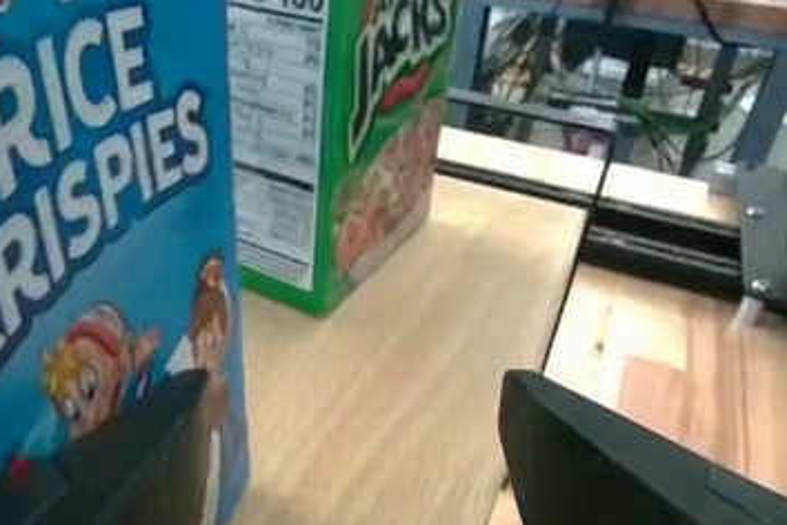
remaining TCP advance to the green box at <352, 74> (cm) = 7.4
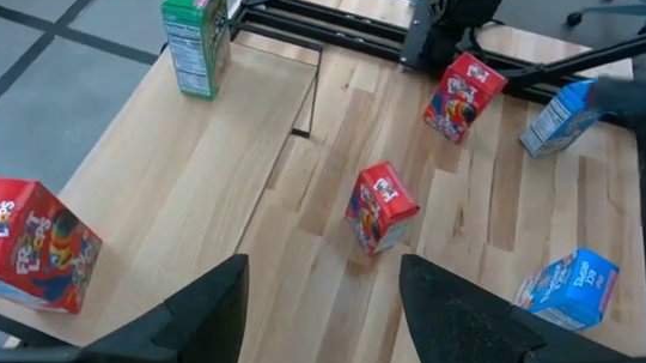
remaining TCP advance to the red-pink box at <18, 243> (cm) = 14.1
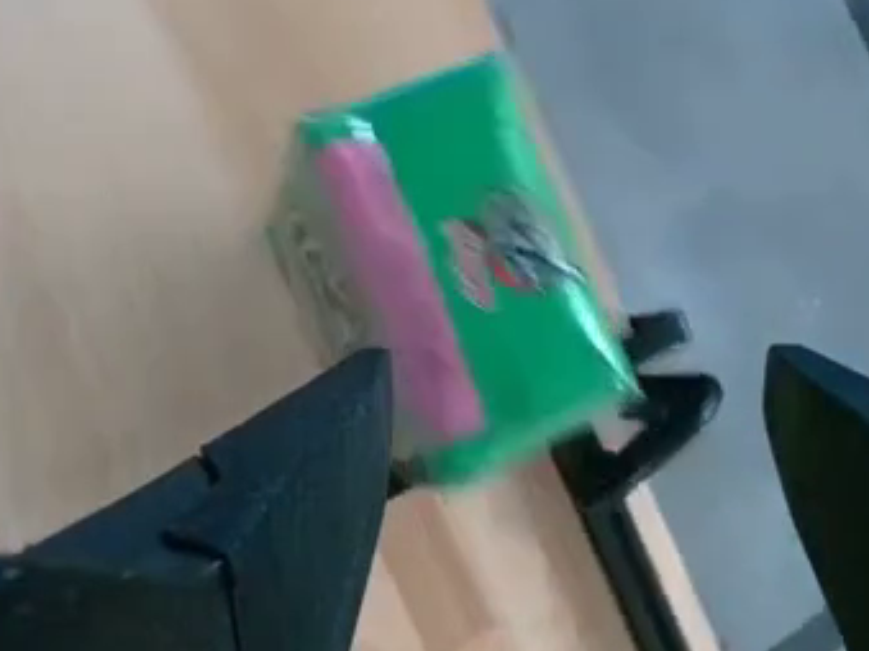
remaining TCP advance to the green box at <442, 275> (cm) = 3.7
